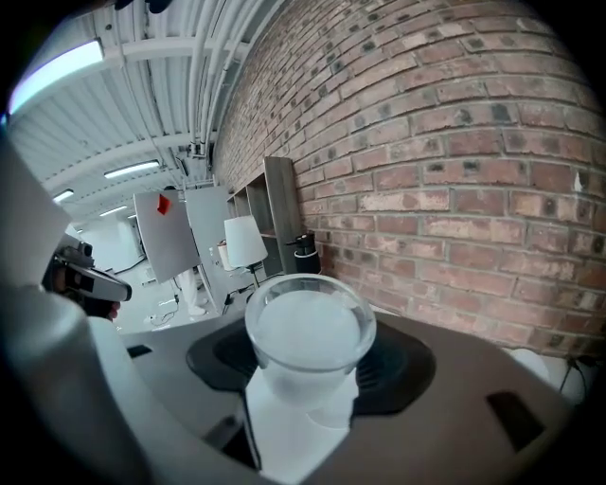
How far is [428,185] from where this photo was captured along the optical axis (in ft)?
0.814

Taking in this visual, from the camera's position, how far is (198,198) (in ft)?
4.230

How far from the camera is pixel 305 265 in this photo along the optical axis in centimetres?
50.6

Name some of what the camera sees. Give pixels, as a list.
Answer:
- cup (311, 332)

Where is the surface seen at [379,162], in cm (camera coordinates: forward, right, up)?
(32.0, 18.6, 20.1)

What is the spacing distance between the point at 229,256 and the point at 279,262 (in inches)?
15.51

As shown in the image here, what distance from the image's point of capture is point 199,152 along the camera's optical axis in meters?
2.124

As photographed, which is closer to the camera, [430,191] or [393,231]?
[430,191]

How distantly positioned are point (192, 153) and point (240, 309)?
3173 mm

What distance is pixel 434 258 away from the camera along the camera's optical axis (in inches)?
10.78

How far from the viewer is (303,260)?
50.2 cm

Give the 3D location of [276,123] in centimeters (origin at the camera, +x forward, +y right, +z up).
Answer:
(60.3, -15.7, 59.6)

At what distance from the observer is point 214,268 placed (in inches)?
41.64

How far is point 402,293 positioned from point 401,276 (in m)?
0.056

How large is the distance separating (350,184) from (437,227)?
0.263 meters

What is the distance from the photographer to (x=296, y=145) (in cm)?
53.7

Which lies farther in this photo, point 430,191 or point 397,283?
point 397,283

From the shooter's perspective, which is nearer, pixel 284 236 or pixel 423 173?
pixel 423 173
